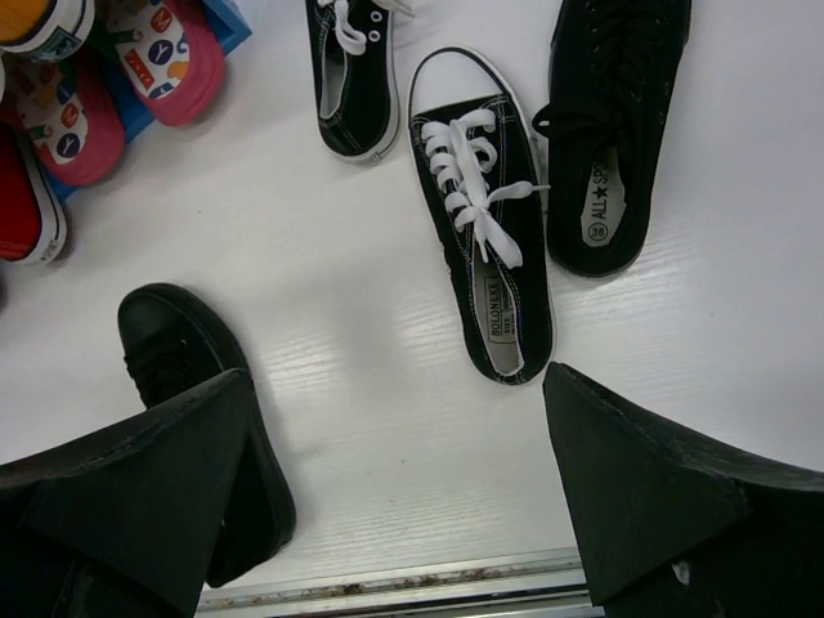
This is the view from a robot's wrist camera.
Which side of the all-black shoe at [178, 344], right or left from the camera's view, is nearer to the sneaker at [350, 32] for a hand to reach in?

Right

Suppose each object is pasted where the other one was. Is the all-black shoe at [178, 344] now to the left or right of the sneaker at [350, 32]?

Right

